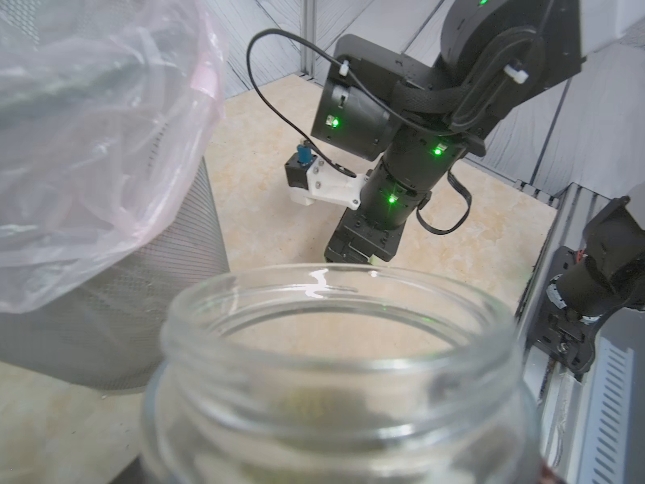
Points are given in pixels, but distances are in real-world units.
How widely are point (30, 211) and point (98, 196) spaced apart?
2.0cm

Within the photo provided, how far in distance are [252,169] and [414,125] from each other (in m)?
0.357

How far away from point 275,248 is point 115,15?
29.4 cm

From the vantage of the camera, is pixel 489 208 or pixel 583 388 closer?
pixel 583 388

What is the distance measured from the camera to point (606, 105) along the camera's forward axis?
20.36 inches

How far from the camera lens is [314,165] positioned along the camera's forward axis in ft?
0.967

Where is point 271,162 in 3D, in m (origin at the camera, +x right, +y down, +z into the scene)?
(-0.095, -0.138, 0.518)

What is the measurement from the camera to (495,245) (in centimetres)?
44.4

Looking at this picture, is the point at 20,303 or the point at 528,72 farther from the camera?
the point at 528,72

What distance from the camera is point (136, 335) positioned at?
20.4 centimetres

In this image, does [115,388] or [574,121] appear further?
[574,121]

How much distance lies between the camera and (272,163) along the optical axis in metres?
0.516

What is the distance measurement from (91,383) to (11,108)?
23.3 centimetres

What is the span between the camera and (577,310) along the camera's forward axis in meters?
0.354

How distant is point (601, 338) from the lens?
354 mm

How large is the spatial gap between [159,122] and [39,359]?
0.162 meters

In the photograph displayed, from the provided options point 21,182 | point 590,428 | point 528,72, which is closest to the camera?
point 21,182

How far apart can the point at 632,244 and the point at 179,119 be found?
1.379 feet

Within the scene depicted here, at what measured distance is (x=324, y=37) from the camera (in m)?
0.754

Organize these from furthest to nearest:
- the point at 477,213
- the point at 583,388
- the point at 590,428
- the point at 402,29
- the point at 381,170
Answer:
the point at 402,29, the point at 477,213, the point at 583,388, the point at 590,428, the point at 381,170

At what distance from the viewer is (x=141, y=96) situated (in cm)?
12.0

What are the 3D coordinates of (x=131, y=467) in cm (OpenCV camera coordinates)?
(-4.3, 4.7, 5.8)

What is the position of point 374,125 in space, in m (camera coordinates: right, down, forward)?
(0.039, -0.080, 0.205)
